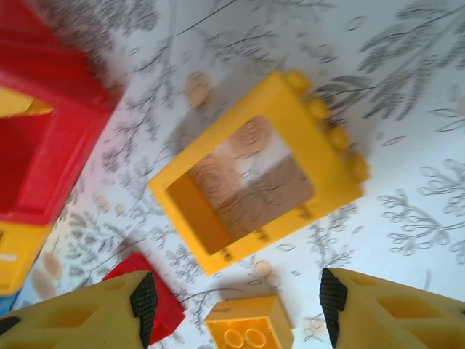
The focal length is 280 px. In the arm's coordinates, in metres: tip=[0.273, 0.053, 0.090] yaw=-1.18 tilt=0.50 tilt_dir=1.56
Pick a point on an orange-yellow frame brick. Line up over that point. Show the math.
Orange-yellow frame brick: pixel (336, 170)
Where the gripper would land: (281, 227)
Error right in the picture ≈ 0.022 m
Error up in the picture ≈ 0.030 m
Picture right, in the arm's axes = (cos(yaw), sin(yaw)) = (cos(-1.18), sin(-1.18)) = (0.381, -0.925)
Picture up, in the arm's axes = (-sin(yaw), cos(yaw)) = (0.925, 0.381)
Move = error right · picture right + error up · picture up = 0.022 · (0.381, -0.925) + 0.030 · (0.925, 0.381) = (0.036, -0.009) m
Goal = tip + move = (0.273, 0.053) + (0.036, -0.009) = (0.309, 0.044) m
Length of the move = √(0.036² + (-0.009)²) = 0.037 m
Already lined up (within 0.02 m)? 0.037 ≥ 0.02, so no
